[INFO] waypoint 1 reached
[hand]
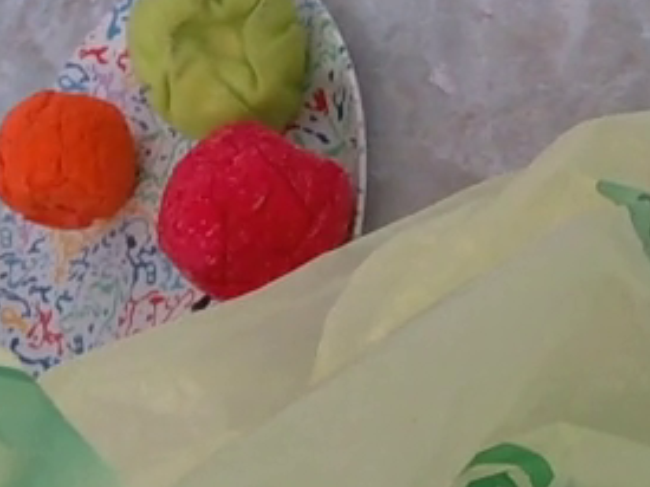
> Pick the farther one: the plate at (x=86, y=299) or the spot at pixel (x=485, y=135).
the plate at (x=86, y=299)
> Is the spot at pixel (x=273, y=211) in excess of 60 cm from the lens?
no
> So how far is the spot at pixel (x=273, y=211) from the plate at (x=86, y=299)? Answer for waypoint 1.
approximately 18.0 cm
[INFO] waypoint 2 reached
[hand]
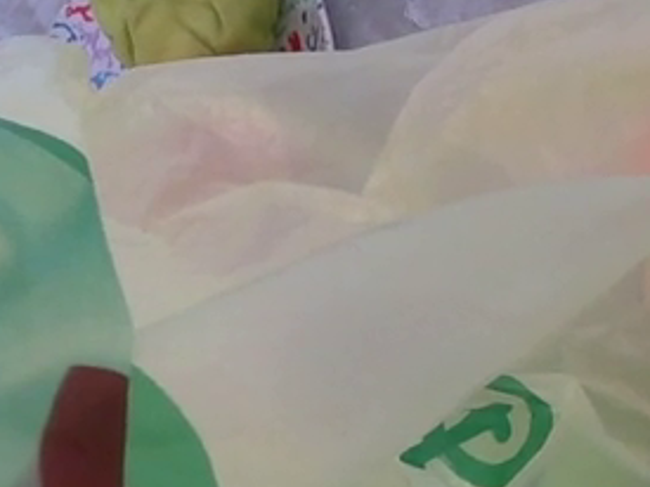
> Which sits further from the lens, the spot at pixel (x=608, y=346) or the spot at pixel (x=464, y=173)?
the spot at pixel (x=464, y=173)
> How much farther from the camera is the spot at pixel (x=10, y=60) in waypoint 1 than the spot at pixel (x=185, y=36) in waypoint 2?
24.7 cm
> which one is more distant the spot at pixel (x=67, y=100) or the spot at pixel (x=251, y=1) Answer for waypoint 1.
the spot at pixel (x=67, y=100)
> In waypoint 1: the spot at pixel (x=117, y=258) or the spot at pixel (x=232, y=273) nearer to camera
the spot at pixel (x=232, y=273)
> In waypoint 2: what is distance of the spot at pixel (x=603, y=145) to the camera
approximately 20.0 cm
